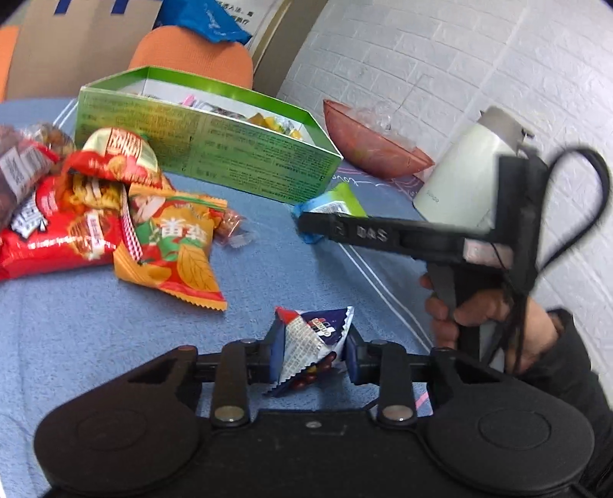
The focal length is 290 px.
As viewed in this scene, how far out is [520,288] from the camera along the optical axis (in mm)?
116

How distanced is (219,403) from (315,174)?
0.23 meters

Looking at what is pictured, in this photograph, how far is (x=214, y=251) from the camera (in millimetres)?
185

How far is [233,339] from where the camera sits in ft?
0.47

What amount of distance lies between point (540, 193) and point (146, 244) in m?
0.21

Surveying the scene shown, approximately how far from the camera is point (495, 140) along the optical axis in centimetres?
36.0

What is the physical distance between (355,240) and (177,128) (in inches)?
6.91

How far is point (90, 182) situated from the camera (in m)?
0.14

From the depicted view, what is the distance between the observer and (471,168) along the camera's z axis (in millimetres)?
394

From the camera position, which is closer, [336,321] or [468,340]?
[336,321]

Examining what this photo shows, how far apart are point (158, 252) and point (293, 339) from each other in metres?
0.08

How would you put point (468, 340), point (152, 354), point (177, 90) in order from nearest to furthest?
point (152, 354)
point (468, 340)
point (177, 90)

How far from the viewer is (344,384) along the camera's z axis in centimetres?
15.4

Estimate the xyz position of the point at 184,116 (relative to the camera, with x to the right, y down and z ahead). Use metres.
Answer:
(-0.109, -0.122, 0.197)

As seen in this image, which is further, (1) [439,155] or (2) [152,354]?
(1) [439,155]

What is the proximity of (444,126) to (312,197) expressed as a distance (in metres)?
0.45

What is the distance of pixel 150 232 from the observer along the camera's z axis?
13.8 centimetres

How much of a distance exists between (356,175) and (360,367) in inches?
16.29

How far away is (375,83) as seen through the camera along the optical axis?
0.65m

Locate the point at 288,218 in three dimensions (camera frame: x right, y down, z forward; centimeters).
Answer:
(-2.5, -4.1, 26.2)

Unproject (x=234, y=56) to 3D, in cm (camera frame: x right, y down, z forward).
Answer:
(-20.8, -53.1, 57.2)

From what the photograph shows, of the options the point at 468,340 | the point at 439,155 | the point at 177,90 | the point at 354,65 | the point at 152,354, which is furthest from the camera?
the point at 354,65

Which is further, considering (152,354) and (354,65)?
(354,65)
